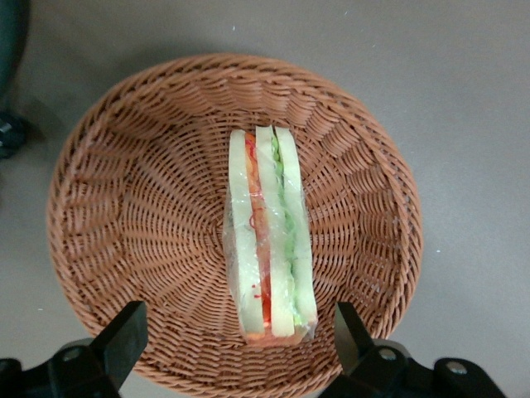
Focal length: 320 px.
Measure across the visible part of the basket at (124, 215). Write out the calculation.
True size: about 28.7 cm
Opposite edges: (47, 225), (421, 225)
Size in the image = 421 - 47 = 374 px
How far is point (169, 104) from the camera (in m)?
0.241
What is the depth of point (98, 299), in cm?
28.1
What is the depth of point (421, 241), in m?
0.238
